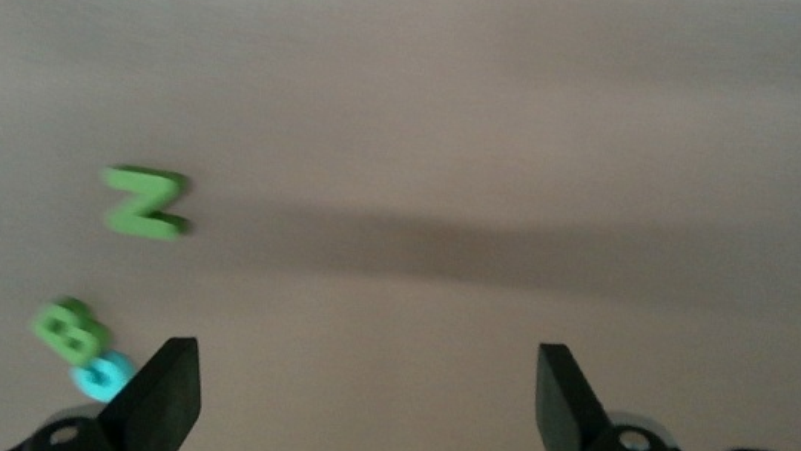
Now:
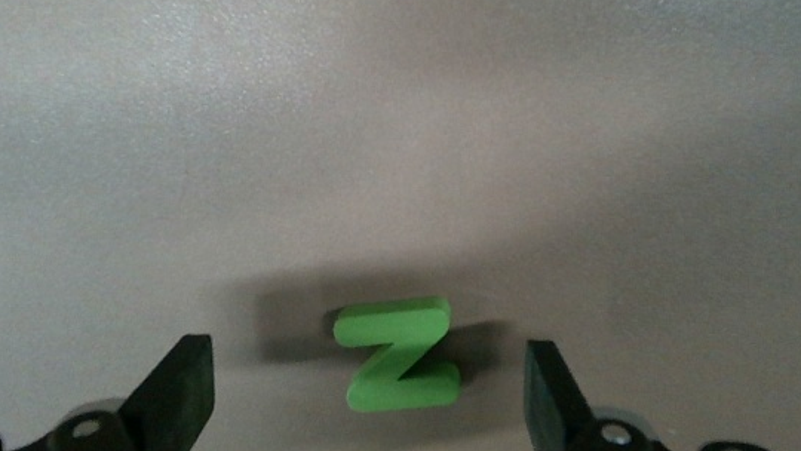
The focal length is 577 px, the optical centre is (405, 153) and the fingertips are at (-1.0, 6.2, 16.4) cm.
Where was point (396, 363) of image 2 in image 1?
[138, 205]
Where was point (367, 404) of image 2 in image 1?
[117, 226]
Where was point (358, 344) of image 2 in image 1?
[115, 188]
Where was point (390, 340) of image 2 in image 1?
[139, 191]
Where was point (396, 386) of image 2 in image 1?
[138, 220]
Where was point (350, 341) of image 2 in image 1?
[110, 184]
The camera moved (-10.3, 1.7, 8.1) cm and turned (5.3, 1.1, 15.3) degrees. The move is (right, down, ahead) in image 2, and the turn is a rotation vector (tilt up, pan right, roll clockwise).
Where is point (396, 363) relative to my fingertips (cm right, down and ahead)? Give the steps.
In image 1: (138, 205)
Lens distortion: small
With the camera's turn undone = (138, 205) rotated by (-5.3, -1.1, -15.3) degrees = (151, 332)
Parallax in x = 151 - 396 = -245 px
Pixels from centre = 151 - 405 = -254 px
Depth = (focal length * move right - pixels from centre * move ahead) / parallax = (577 * (-10.3) - (-254) * 8.1) / (-245) = (-5943.1 - (-2057.4)) / (-245) = -3885.7 / (-245) = 15.9 cm
Right of the camera = (x - centre x) * depth / focal length = (396 - 405) * 15.9 / 577 = -0.2 cm
Down from the camera = (y - centre y) * depth / focal length = (363 - 153) * 15.9 / 577 = 5.8 cm
From the fingertips = (right, down, depth) - fingertips = (-0.2, 5.8, 15.9) - (-1.0, 6.2, 16.4) = (0.8, -0.4, -0.5) cm
Would closing now pinch that exact spot? yes
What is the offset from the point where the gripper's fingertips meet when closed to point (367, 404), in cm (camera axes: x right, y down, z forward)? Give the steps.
In image 1: (117, 226)
Lens distortion: small
With the camera's turn undone = (117, 226) rotated by (-5.3, -1.1, -15.3) degrees = (134, 359)
Parallax in x = 134 - 367 = -233 px
Pixels from centre = 134 - 405 = -271 px
Depth = (focal length * move right - pixels from centre * move ahead) / parallax = (577 * (-10.3) - (-271) * 8.1) / (-233) = (-5943.1 - (-2195.1)) / (-233) = -3748 / (-233) = 16.1 cm
Right of the camera = (x - centre x) * depth / focal length = (367 - 405) * 16.1 / 577 = -1.1 cm
Down from the camera = (y - centre y) * depth / focal length = (404 - 153) * 16.1 / 577 = 7.0 cm
From the fingertips = (right, down, depth) - fingertips = (-1.1, 7.0, 16.1) - (-1.0, 6.2, 16.4) = (-0.1, 0.8, -0.3) cm
Would closing now pinch that exact spot? yes
